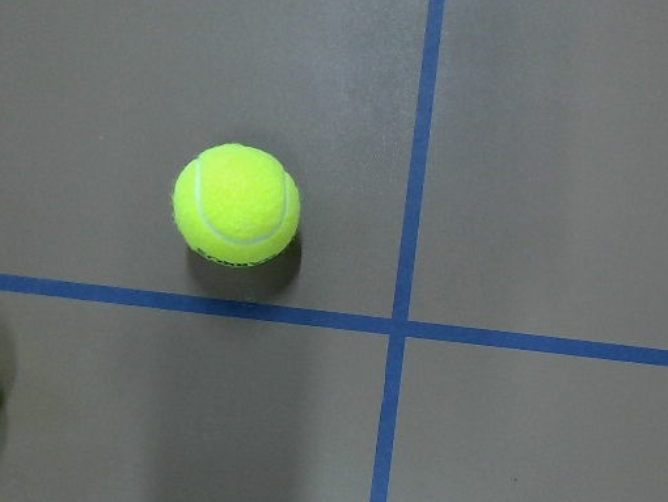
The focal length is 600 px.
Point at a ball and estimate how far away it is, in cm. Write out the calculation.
Position in the image: (237, 197)
Edges: (173, 204), (299, 204)
Size in the image = 299 - 173 = 126 px
Physical size ≈ 6.6 cm
Distance from the camera = focal length * physical size / size in the image = 600 * 6.6 / 126 = 31.4 cm
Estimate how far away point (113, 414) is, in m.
0.363
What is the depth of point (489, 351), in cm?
37.6
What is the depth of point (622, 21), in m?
0.397
